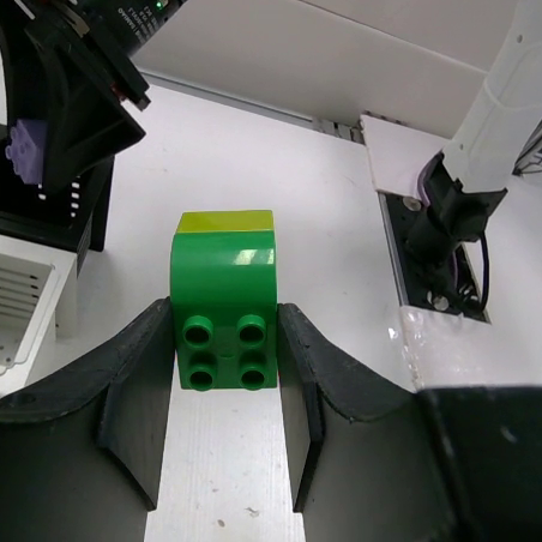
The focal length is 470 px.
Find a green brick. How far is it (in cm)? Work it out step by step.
Location: (222, 271)
Edges: (223, 216), (223, 387)
Apparent size = 387 - 216 = 171 px
True size ≈ 5.5 cm
Depth = focal length * true size / apparent size = 470 * 5.5 / 171 = 15.1 cm
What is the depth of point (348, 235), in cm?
62.6
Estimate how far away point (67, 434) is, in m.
0.060
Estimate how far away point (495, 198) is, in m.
0.515
